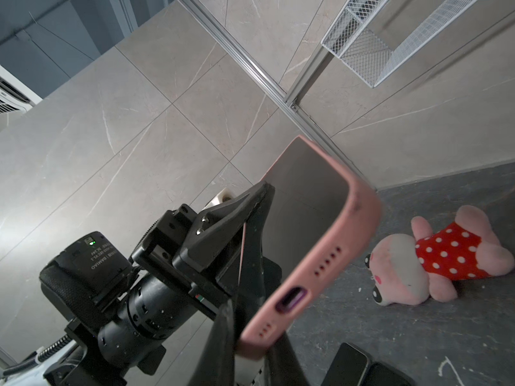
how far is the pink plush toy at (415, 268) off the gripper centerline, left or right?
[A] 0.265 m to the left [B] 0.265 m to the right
[B] 0.265 m to the right

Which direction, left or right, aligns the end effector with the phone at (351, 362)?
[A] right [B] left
[A] right

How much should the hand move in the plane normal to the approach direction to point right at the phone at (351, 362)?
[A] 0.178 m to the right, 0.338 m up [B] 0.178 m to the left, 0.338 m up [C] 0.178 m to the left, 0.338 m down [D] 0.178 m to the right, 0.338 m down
[D] 0.178 m to the right, 0.338 m down

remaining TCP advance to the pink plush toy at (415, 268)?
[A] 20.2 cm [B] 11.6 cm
[A] 20.2 cm

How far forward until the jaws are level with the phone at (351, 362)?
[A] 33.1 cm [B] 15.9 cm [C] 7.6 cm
[B] 15.9 cm

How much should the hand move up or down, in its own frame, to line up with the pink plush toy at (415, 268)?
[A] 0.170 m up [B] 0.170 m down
[B] 0.170 m down

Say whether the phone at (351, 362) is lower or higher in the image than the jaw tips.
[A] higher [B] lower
[B] lower

